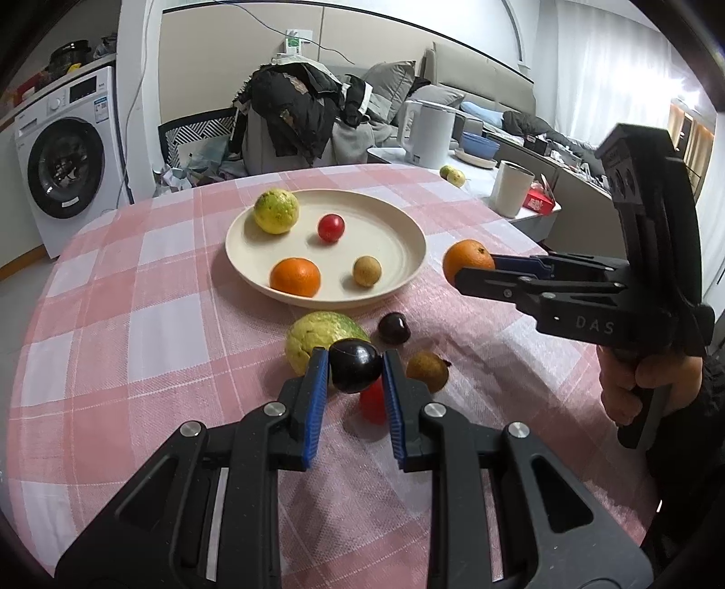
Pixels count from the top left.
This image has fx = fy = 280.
The camera depth at pixel (505, 74) is 199 cm.
The camera sees pixel (567, 170) at a depth of 88 cm.
In this image, the depth of pixel (381, 112) is roughly 124 cm.
Pixel (246, 141) appears at a camera distance of 127 cm.
